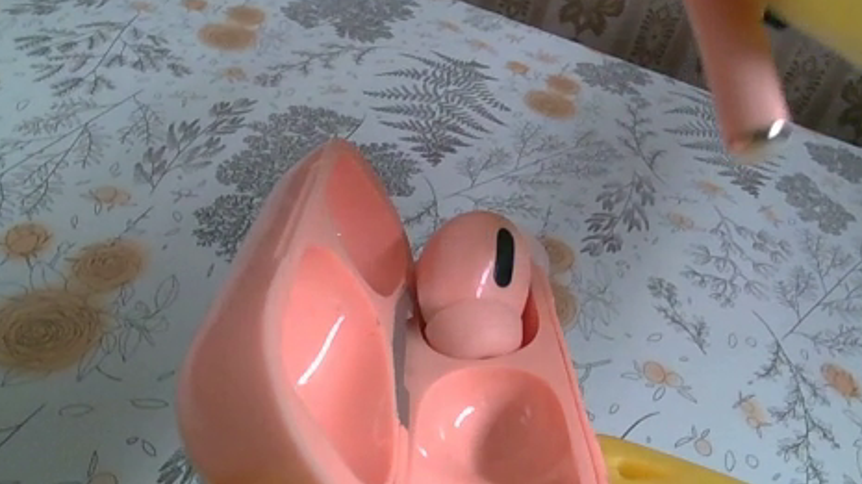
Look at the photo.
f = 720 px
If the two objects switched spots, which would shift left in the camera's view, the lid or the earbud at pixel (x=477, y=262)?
the earbud
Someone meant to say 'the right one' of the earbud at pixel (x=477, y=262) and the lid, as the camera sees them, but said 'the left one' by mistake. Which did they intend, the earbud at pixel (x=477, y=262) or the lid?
the earbud
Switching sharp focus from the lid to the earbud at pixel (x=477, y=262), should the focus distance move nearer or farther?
farther
